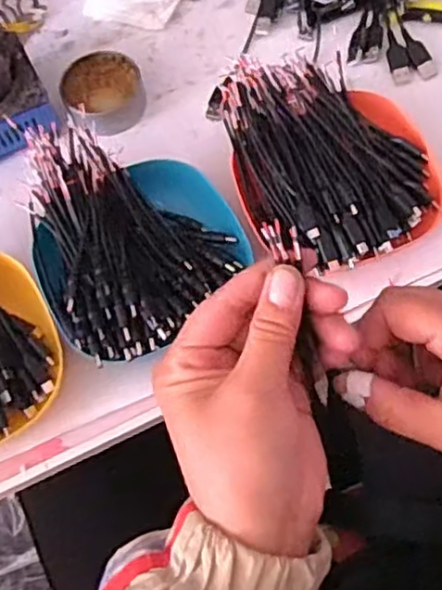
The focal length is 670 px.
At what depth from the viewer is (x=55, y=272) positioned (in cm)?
45.1

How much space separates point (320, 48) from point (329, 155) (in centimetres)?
13.1

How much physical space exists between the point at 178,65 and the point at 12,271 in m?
0.223

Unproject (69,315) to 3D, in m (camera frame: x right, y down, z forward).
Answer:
(-0.097, 0.013, 0.434)

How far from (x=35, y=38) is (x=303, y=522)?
18.99 inches

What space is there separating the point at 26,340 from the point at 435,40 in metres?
0.395

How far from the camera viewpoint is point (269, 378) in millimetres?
279

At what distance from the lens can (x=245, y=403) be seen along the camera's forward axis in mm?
276

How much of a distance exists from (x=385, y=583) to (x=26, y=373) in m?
0.299

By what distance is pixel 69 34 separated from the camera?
0.586 meters

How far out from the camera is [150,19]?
22.68 inches

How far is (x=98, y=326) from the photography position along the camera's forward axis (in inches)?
16.69

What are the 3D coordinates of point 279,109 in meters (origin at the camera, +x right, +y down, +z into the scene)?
(0.042, -0.134, 0.477)

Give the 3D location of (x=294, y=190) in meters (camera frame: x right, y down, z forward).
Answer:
(0.050, -0.070, 0.447)

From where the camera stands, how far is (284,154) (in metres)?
0.461

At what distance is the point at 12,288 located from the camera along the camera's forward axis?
472 millimetres

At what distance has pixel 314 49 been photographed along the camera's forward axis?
1.782 feet

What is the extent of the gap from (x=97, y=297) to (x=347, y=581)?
0.280 m
